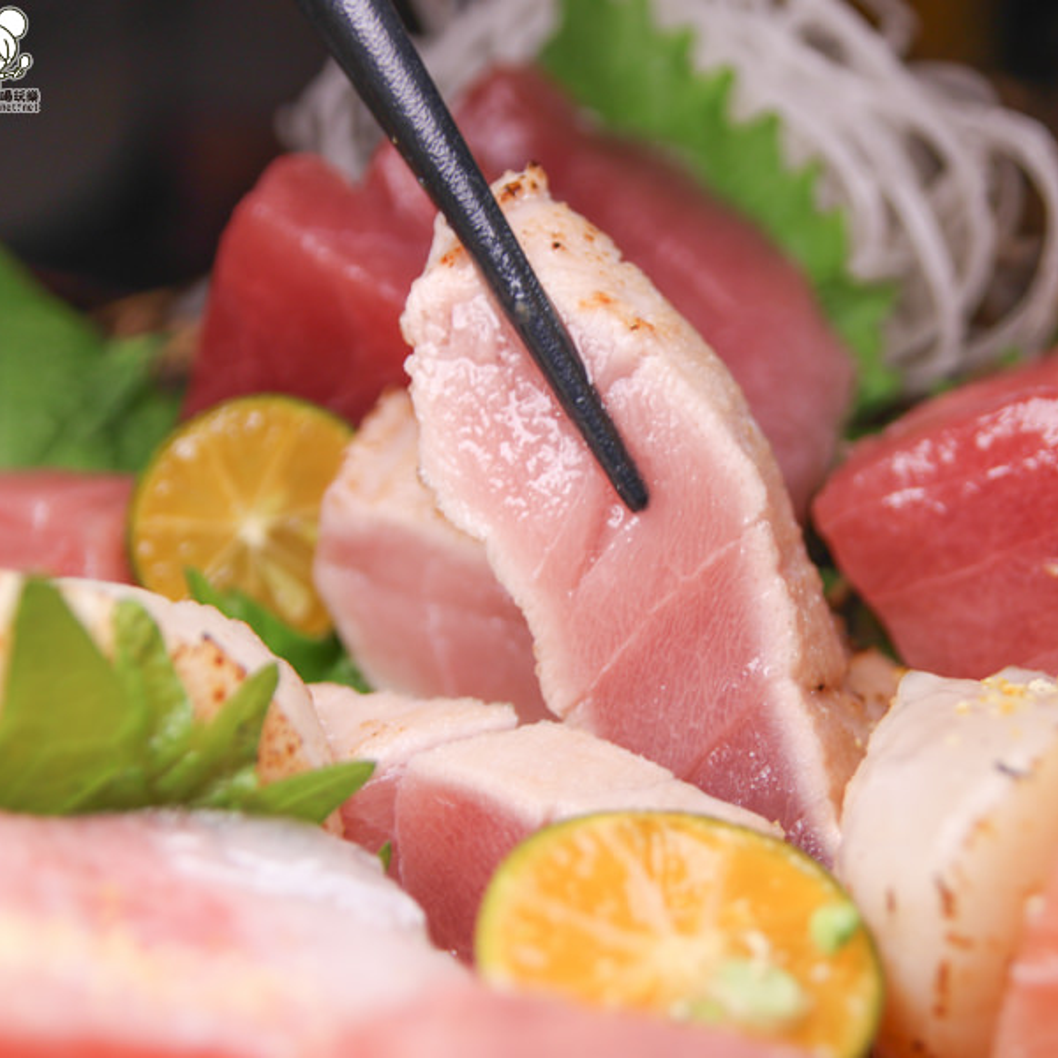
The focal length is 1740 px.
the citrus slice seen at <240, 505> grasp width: 1.0 in.
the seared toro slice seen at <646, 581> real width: 1.0 in.
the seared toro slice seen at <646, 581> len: 2.6 in.
